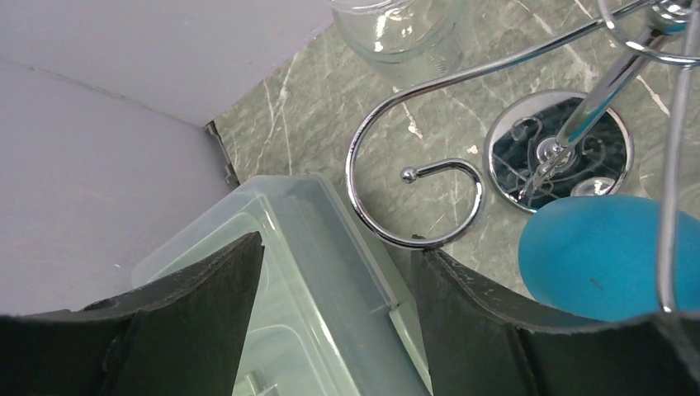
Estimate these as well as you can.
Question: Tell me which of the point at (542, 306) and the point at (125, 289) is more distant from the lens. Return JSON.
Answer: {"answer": "point at (125, 289)"}

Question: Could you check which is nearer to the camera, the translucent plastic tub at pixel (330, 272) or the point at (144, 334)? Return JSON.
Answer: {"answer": "point at (144, 334)"}

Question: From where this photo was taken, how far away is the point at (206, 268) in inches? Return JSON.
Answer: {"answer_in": 4.0}

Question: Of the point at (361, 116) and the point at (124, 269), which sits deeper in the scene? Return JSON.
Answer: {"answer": "point at (361, 116)"}

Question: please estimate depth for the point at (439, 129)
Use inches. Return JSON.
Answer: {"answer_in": 17.8}

